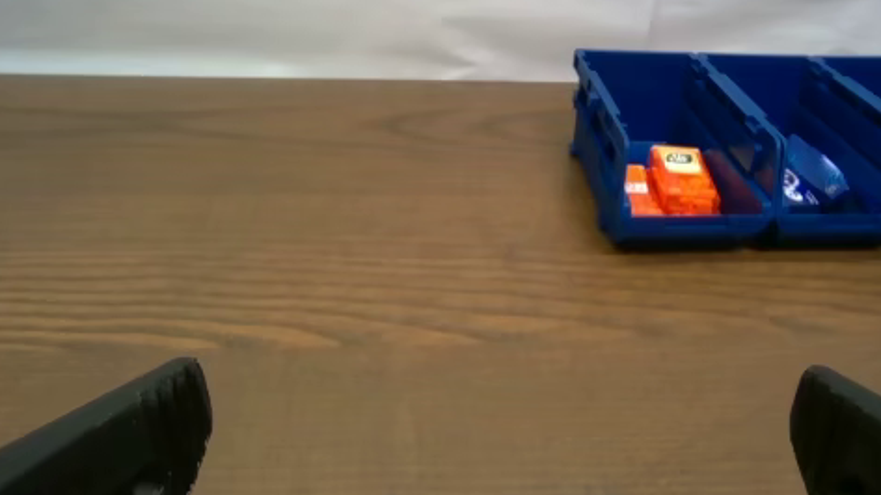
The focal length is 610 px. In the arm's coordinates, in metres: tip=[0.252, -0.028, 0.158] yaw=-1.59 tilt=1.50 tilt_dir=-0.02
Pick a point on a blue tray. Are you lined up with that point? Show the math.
Blue tray: pixel (837, 222)
Spot straight below the gripper: below the picture
Error right in the picture ~ 0.211 m
Error up in the picture ~ 0.261 m
Picture right, in the arm's axes = (cos(yaw), sin(yaw)) = (cos(-1.59), sin(-1.59)) = (-0.019, -1.000)
Picture up, in the arm's axes = (-sin(yaw), cos(yaw)) = (1.000, -0.019)
Move = error right * picture right + error up * picture up = 0.211 * (-0.019, -1.000) + 0.261 * (1.000, -0.019) = (0.257, -0.216) m
Goal = tip + move = (0.252, -0.028) + (0.257, -0.216) = (0.509, -0.244) m
Distance to move = sqrt(0.257**2 + (-0.216)**2) = 0.336 m
Lined up (within 0.02 m)? 0.336 >= 0.02, so no
